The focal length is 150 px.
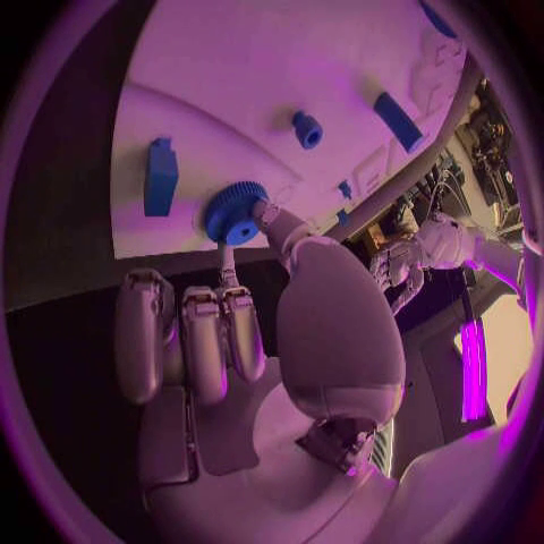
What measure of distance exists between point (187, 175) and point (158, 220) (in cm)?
3.8

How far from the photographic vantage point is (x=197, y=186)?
90mm

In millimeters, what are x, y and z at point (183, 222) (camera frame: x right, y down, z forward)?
(-68, -32, 110)

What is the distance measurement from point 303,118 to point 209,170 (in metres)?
0.061

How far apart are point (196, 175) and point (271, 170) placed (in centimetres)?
5.8

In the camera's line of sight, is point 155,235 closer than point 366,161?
Yes

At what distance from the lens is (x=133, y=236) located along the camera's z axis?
3.44 inches

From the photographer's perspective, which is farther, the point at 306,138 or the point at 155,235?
the point at 155,235

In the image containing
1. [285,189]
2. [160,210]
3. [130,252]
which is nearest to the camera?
[160,210]

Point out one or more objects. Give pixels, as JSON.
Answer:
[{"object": "white board", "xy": [283, 81]}]

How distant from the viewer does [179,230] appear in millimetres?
115

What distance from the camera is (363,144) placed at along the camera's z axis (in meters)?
0.120

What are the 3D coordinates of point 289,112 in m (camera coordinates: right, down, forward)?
(0.012, -0.069, 0.065)

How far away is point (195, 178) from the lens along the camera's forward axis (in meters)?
0.084

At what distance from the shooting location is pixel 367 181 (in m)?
0.192

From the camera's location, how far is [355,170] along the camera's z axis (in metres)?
0.164

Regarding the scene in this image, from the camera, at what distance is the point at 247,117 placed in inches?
2.37
